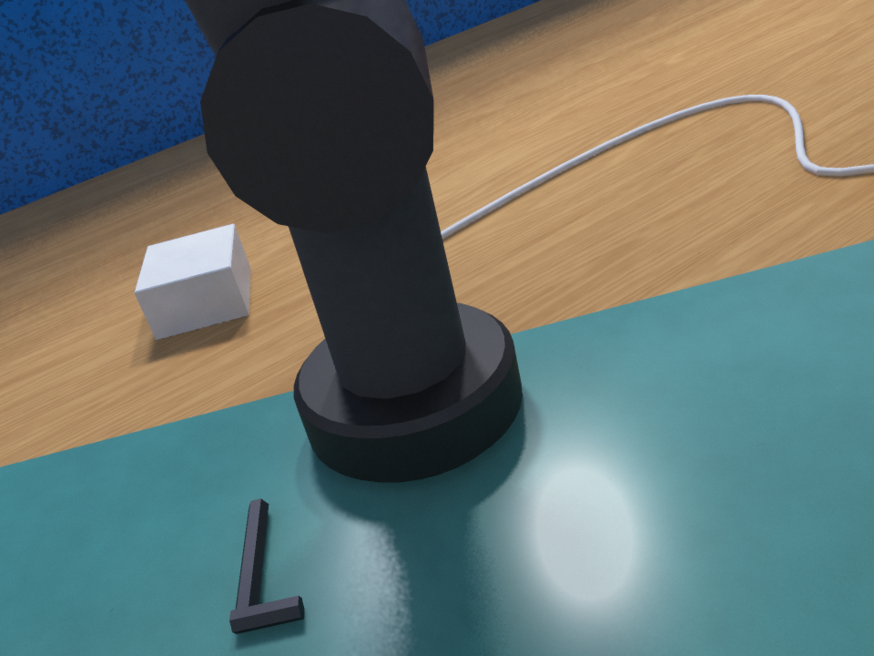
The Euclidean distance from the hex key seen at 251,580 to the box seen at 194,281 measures 25.3 cm.
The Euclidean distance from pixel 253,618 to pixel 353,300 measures 13.7 cm.
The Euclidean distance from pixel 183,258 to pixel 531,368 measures 26.4 cm.
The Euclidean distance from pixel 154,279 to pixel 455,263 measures 20.0 cm.
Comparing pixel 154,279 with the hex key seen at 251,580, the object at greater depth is pixel 154,279.
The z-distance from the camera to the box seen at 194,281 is 55.6 cm.
